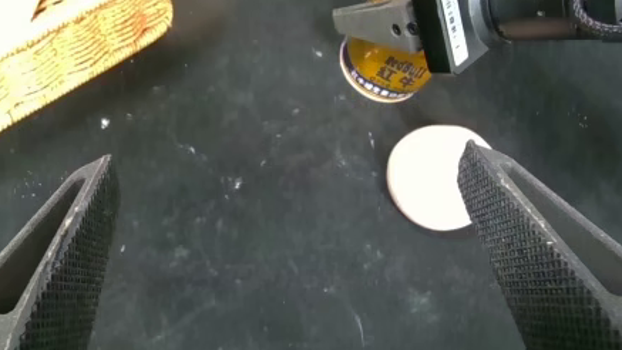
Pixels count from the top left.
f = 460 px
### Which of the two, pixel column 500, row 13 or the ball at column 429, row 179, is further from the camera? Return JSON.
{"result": "ball at column 429, row 179"}

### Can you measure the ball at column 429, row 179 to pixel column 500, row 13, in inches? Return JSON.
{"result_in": 4.3}

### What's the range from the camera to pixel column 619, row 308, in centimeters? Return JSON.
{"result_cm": 8.0}

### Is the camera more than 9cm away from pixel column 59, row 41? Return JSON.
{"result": true}

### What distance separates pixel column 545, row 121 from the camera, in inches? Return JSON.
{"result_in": 14.8}

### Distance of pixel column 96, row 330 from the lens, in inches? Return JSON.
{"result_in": 9.4}

